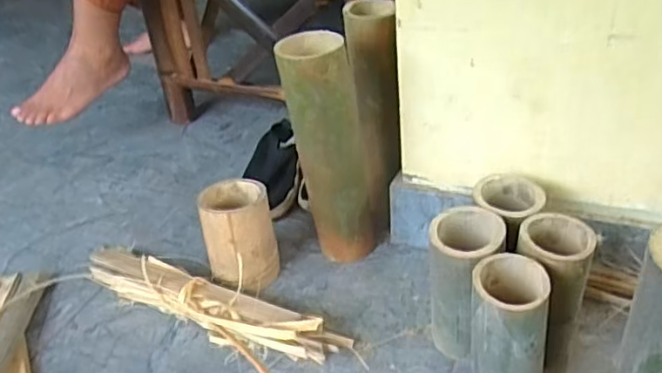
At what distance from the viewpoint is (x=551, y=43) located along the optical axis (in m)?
0.684

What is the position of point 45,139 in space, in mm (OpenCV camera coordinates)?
(-611, -100, 1325)

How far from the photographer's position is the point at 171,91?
49.99 inches

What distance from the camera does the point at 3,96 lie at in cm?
154.2

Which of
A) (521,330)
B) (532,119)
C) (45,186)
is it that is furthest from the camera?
(45,186)

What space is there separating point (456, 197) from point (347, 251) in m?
0.170

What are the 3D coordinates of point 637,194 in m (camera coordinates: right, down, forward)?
(0.371, 0.010, 0.750)

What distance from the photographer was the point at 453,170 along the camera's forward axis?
831 mm

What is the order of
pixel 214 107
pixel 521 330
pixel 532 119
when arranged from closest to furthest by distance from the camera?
pixel 521 330
pixel 532 119
pixel 214 107

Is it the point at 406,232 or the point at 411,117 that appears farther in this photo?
the point at 406,232

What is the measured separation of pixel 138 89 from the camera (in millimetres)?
1485

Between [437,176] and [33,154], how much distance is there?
0.883 metres

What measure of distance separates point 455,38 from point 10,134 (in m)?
1.076

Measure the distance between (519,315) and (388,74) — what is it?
1.248 ft

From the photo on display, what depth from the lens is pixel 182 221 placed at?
40.06 inches

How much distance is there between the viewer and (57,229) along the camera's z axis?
1038 mm

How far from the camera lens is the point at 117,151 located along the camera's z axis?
125.8 cm

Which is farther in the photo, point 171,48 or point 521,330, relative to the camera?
point 171,48

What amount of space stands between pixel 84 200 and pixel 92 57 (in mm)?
253

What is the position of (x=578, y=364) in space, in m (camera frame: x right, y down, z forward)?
(0.296, 0.213, 0.738)

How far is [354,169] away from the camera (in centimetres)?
80.8

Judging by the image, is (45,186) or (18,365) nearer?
(18,365)

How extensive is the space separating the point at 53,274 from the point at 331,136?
0.487 metres
